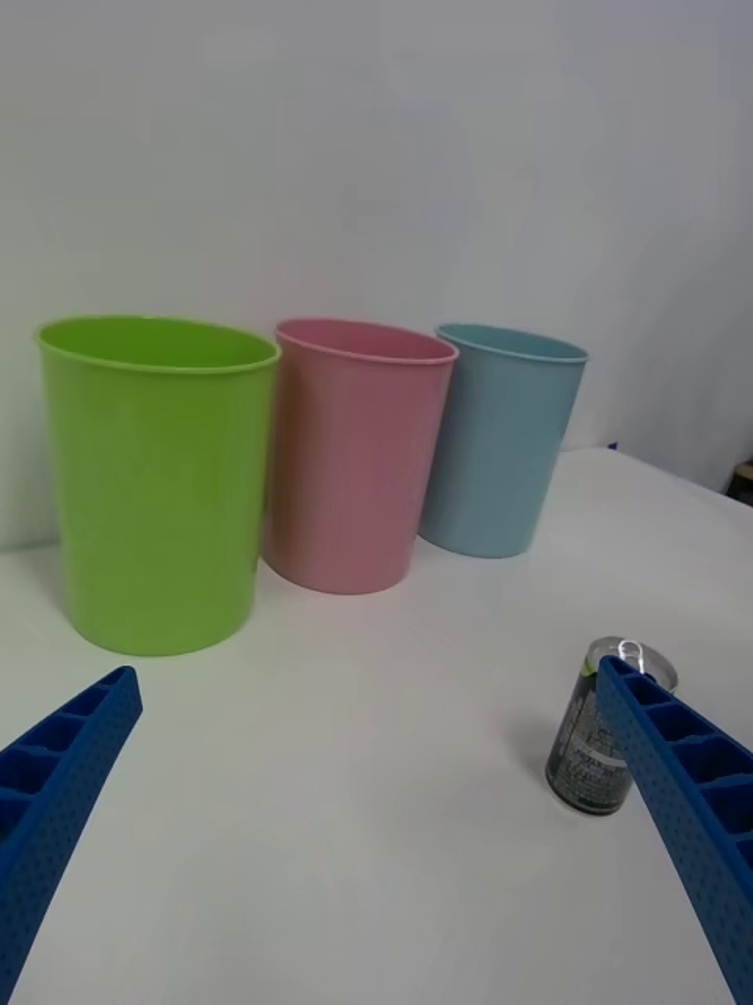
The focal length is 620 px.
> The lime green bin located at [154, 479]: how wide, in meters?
0.138 meters
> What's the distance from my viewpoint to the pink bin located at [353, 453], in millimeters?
489 millimeters
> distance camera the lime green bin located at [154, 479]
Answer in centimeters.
39.0 centimeters
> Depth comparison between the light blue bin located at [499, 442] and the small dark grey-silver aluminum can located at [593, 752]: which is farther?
the light blue bin
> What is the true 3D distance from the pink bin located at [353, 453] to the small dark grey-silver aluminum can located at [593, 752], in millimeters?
270 millimeters
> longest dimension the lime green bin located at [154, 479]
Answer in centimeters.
26.2 centimeters
